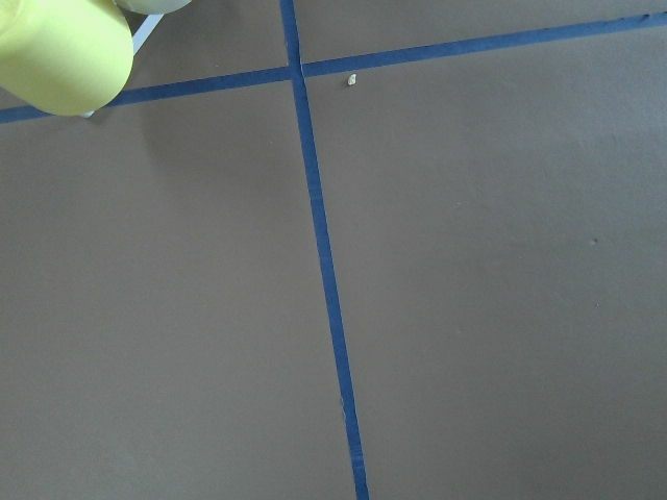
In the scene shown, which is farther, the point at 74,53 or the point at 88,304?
the point at 88,304

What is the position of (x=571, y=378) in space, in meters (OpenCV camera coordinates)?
(0.185, 0.098, 0.377)

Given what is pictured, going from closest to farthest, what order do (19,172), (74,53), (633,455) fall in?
(74,53) < (19,172) < (633,455)

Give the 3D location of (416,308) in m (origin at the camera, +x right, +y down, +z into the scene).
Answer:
(0.063, 0.043, 0.368)

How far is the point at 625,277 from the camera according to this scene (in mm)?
371

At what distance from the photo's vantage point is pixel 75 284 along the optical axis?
14.10 inches

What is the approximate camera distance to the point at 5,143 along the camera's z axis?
1.141 ft

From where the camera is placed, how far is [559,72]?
0.356 m

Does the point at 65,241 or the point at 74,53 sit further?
the point at 65,241

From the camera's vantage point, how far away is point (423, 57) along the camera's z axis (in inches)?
13.87

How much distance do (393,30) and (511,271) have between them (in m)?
0.198

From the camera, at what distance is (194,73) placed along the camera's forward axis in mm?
348

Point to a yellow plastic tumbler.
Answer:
(63,47)

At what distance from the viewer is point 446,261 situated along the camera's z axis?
36.6cm

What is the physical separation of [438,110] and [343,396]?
0.741ft

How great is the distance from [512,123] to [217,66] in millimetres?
219

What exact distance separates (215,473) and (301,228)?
20.1 centimetres

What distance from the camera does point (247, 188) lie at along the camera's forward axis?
1.168 feet
